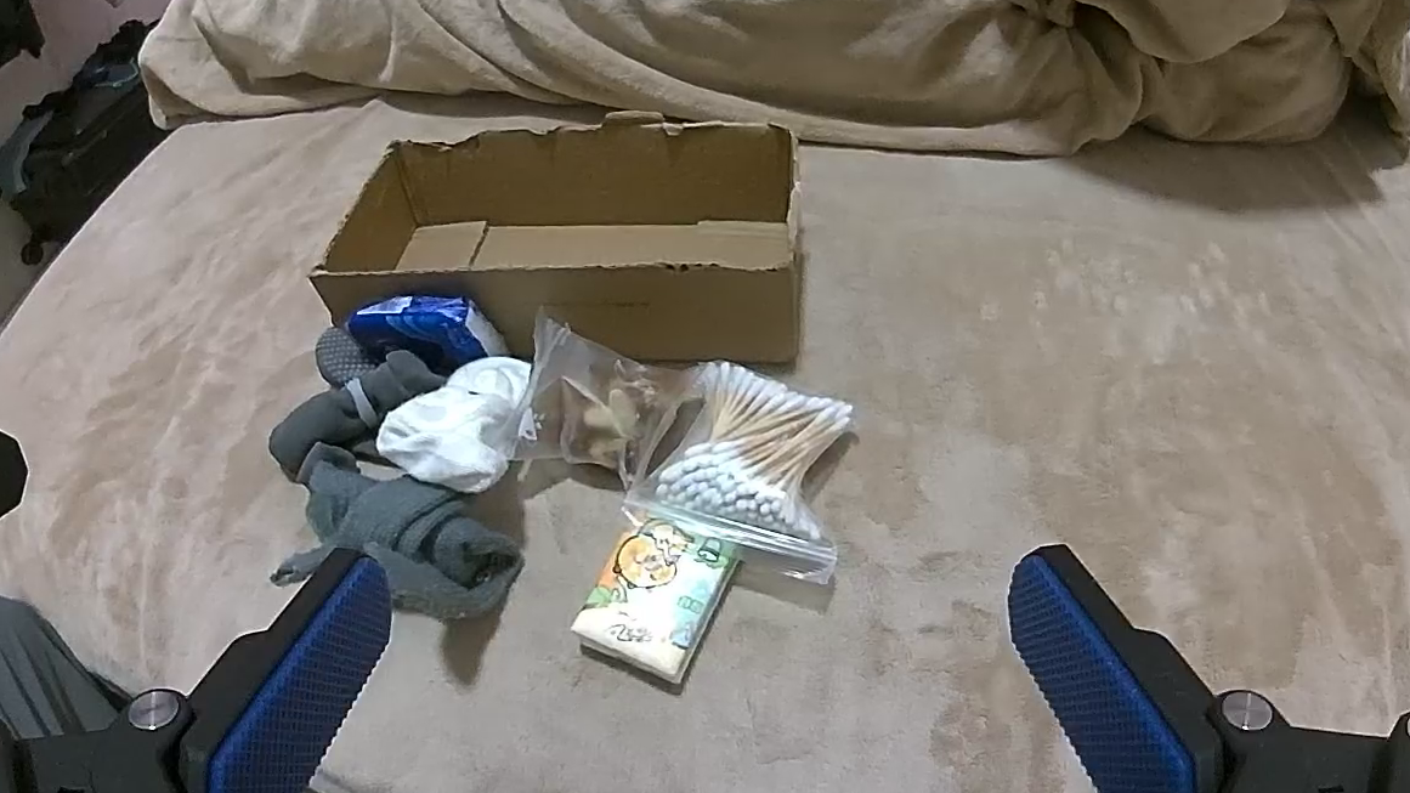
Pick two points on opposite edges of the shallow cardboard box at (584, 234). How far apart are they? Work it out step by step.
Actual size ≈ 26.6 cm
Endpoints: (340, 227), (796, 241)
Size in the image = sqrt((796 - 340)^2 + (241 - 227)^2) = 456 px
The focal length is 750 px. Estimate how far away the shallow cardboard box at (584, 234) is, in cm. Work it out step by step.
Distance from the camera = focal length * actual size / size in the image = 750 * 26.6 / 456 = 43.8 cm
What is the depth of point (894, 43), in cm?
45.9
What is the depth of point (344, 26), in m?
0.564
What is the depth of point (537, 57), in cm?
53.5
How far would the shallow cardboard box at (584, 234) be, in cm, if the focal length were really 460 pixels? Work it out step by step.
Distance from the camera = focal length * actual size / size in the image = 460 * 26.6 / 456 = 26.8 cm
